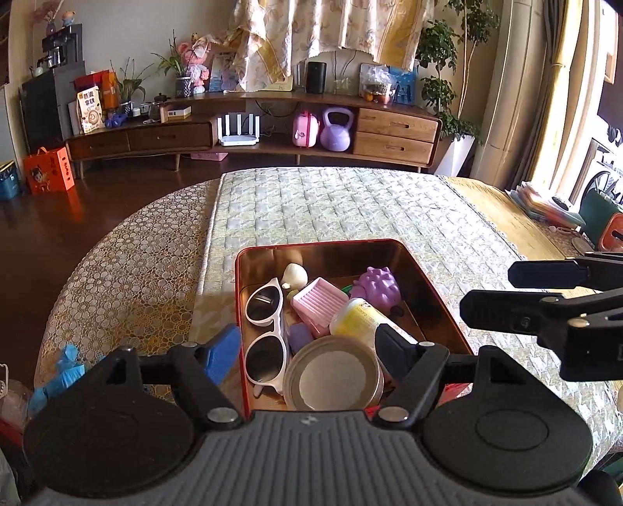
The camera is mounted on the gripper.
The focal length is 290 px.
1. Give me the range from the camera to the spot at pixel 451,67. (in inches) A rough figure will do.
I'd say 53 inches.
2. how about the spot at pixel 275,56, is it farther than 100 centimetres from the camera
Yes
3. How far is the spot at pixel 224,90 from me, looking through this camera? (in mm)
That's 1585 millimetres.
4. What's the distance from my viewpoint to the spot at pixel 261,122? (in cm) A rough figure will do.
Somewhere near 178 centimetres.
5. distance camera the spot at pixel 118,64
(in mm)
I'd estimate 1401 millimetres.
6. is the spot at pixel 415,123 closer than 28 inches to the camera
No
